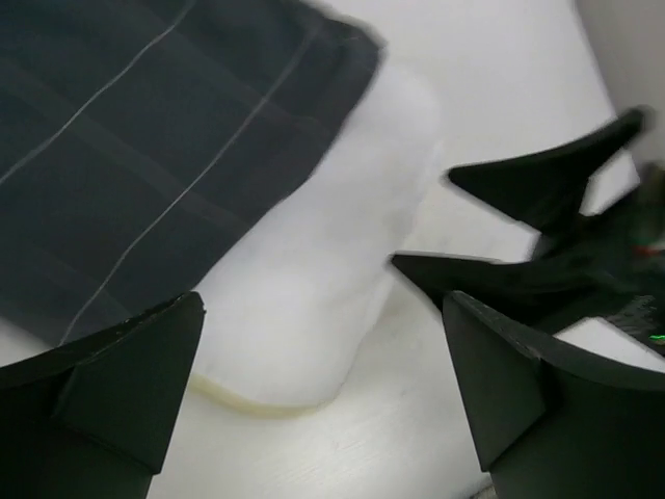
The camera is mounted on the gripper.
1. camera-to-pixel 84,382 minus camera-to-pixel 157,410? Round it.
About -3 centimeters
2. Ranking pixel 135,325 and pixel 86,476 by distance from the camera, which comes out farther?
Pixel 135,325
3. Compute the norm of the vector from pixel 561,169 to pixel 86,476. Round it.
About 27 centimeters
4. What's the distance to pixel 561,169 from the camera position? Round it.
About 25 centimeters
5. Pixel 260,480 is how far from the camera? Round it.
About 37 centimeters
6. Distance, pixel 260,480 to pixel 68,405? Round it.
About 34 centimeters
